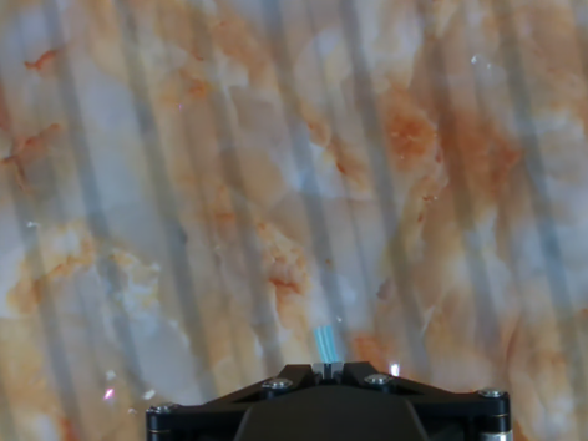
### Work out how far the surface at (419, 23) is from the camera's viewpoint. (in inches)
Around 11.8 in.

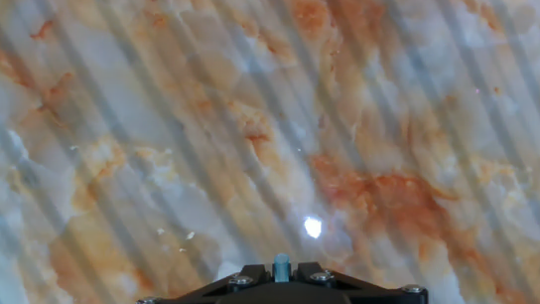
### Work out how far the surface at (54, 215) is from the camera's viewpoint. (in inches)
Around 14.6 in.

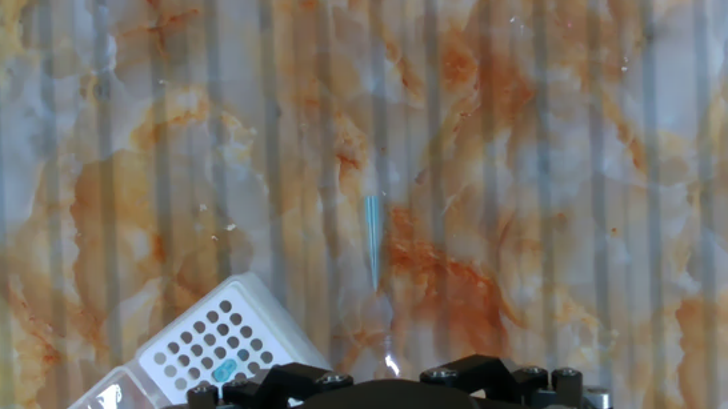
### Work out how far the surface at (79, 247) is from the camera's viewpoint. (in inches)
Around 17.8 in.

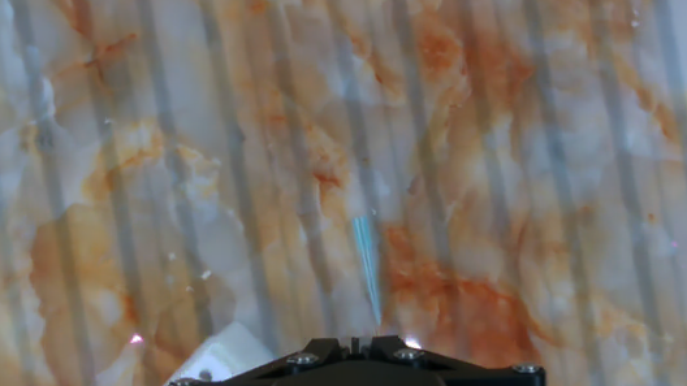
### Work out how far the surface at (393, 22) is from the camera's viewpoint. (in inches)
Around 14.7 in.

